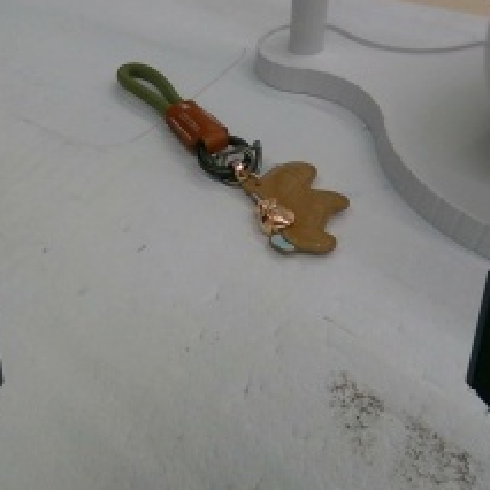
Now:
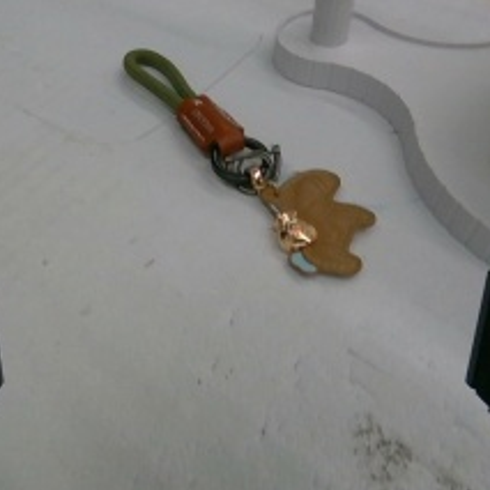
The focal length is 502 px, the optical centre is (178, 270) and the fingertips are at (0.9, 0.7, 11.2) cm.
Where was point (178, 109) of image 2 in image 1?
[167, 113]
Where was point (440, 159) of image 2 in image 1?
[408, 149]
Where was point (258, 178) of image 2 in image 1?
[241, 170]
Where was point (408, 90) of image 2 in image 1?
[379, 91]
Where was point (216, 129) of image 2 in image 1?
[202, 128]
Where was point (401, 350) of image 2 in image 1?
[373, 316]
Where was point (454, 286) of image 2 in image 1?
[422, 259]
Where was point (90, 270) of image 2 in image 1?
[87, 256]
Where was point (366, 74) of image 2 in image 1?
[341, 78]
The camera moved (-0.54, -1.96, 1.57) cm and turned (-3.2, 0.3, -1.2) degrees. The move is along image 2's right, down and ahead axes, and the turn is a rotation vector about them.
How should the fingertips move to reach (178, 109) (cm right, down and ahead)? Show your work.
In image 1: (167, 113)
Lens distortion: small
Without the rotation = (167, 113) rotated by (3.2, -0.3, 1.2) degrees = (168, 81)
Shift in y = 81 - 109 = -28 px
Pixels from centre = 81 - 270 = -189 px
Depth = (focal length * move down - pixels from centre * move ahead) / shift = (502 * (-1.96) - (-189) * 1.57) / (-28) = (-983.92 - (-296.73)) / (-28) = -687.19 / (-28) = 24.5 cm
Right of the camera = (x - centre x) * depth / focal length = (178 - 178) * 24.5 / 502 = 0.0 cm
Down from the camera = (y - centre y) * depth / focal length = (109 - 270) * 24.5 / 502 = -7.9 cm
Offset = (right, down, depth) - fingertips = (0.0, -7.9, 24.5) - (0.9, 0.7, 11.2) = (-0.9, -8.6, 13.3) cm
Would the fingertips close on that exact spot? no
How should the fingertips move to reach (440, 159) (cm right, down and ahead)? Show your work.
In image 1: (408, 149)
Lens distortion: small
Without the rotation = (408, 149) rotated by (3.2, -0.3, 1.2) degrees = (411, 124)
Shift in y = 124 - 159 = -35 px
Pixels from centre = 124 - 270 = -146 px
Depth = (focal length * move down - pixels from centre * move ahead) / shift = (502 * (-1.96) - (-146) * 1.57) / (-35) = (-983.92 - (-229.22)) / (-35) = -754.7 / (-35) = 21.6 cm
Right of the camera = (x - centre x) * depth / focal length = (440 - 178) * 21.6 / 502 = 11.3 cm
Down from the camera = (y - centre y) * depth / focal length = (159 - 270) * 21.6 / 502 = -4.8 cm
Offset = (right, down, depth) - fingertips = (11.3, -4.8, 21.6) - (0.9, 0.7, 11.2) = (10.4, -5.5, 10.4) cm
Would the fingertips close on that exact spot? no
